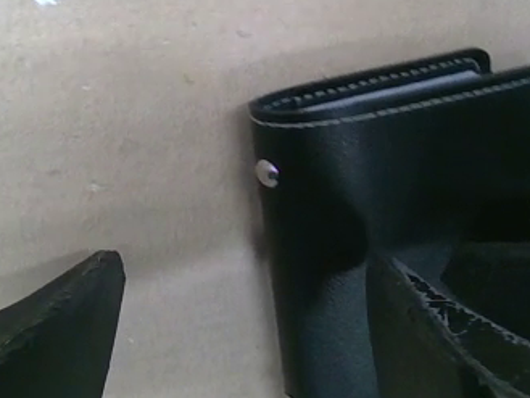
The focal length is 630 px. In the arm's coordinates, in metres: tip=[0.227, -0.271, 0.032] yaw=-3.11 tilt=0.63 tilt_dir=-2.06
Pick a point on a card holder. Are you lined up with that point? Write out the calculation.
Card holder: pixel (409, 160)
Where the gripper would land if lowered straight down: (221, 233)
Offset right in the picture ≈ 0.042 m
Offset up in the picture ≈ 0.022 m
Picture right, in the arm's axes = (cos(yaw), sin(yaw)) = (cos(-3.11), sin(-3.11)) = (-1.000, -0.032)
Picture up, in the arm's axes = (-sin(yaw), cos(yaw)) = (0.032, -1.000)
Move = offset right × picture right + offset up × picture up = 0.042 × (-1.000, -0.032) + 0.022 × (0.032, -1.000) = (-0.041, -0.023) m
Target = tip + move = (0.227, -0.271) + (-0.041, -0.023) = (0.186, -0.294) m
Length of the move = √((-0.041)² + (-0.023)²) = 0.047 m
Lined up (within 0.02 m)? 0.047 ≥ 0.02, so no
